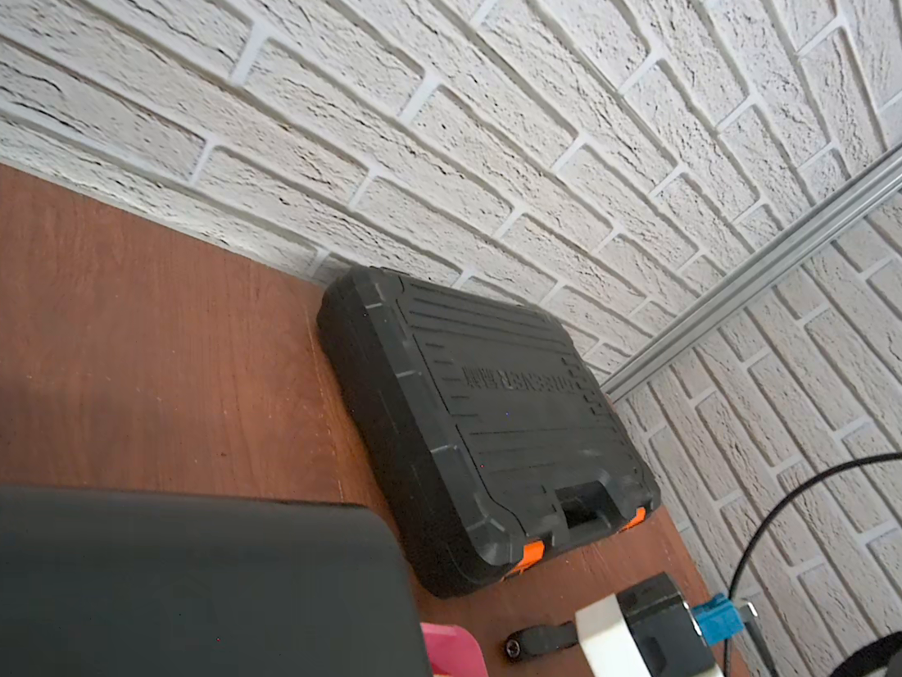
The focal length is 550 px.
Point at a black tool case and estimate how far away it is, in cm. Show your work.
Pixel: (514, 475)
Opposite edges: (434, 285), (546, 556)
Span in the image = √((546 − 434)² + (556 − 285)²) = 293 px
Physical span ≈ 25.9 cm
Distance = focal length × physical span ÷ span in the image = 550 × 25.9 ÷ 293 = 48.6 cm
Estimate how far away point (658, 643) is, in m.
0.233
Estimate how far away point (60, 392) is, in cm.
32.7
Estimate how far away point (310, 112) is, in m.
0.459
